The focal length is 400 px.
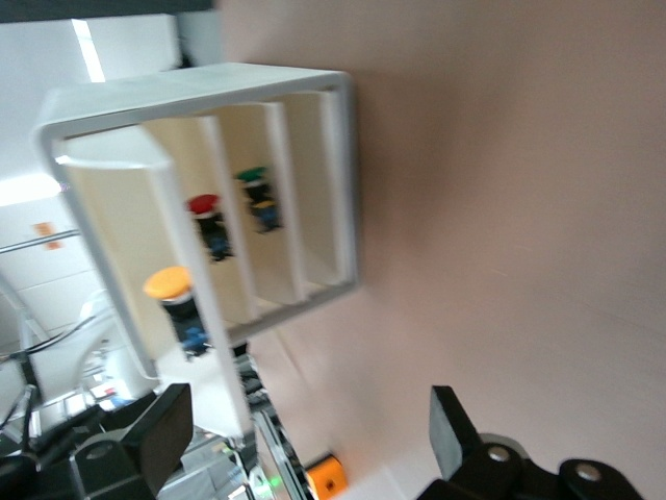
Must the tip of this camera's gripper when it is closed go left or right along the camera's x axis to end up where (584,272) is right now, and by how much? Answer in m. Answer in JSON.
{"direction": "right", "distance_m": 0.176}

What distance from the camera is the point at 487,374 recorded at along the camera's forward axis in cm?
38.6

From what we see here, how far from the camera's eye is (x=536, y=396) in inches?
13.37

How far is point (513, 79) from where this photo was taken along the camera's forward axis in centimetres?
26.8

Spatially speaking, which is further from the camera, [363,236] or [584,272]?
[363,236]

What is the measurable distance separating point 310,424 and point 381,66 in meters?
0.96

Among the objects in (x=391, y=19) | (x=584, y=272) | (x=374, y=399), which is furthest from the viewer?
(x=374, y=399)

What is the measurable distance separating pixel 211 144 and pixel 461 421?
1.134ft

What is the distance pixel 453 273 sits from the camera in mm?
384

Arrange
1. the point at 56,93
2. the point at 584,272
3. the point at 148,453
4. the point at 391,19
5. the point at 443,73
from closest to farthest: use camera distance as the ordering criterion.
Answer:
the point at 148,453 → the point at 584,272 → the point at 443,73 → the point at 391,19 → the point at 56,93

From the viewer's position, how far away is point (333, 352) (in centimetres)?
74.7

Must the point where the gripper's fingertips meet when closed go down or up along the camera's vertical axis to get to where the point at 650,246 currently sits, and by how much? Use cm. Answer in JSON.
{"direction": "up", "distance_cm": 6.7}

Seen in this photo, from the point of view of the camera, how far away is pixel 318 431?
103.3 cm

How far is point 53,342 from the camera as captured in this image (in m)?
0.67

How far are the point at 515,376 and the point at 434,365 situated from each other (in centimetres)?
11.9

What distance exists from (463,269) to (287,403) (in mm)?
1048

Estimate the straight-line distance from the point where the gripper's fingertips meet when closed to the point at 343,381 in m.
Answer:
0.61

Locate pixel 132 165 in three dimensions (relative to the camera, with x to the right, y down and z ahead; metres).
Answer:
(-0.138, -0.061, 0.272)

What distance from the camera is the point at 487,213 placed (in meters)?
0.32

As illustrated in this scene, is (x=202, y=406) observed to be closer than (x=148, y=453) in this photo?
No

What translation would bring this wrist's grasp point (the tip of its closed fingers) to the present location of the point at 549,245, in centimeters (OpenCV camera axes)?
(16.1, -6.9, 11.9)

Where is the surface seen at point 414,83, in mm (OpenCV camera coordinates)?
(68, -148, 348)

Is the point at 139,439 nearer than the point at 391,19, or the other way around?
the point at 139,439

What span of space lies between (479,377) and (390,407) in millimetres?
237

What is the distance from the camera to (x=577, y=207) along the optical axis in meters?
0.26

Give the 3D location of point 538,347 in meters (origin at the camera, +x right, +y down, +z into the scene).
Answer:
(0.162, 0.074, 0.321)

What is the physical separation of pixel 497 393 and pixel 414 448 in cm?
24.7
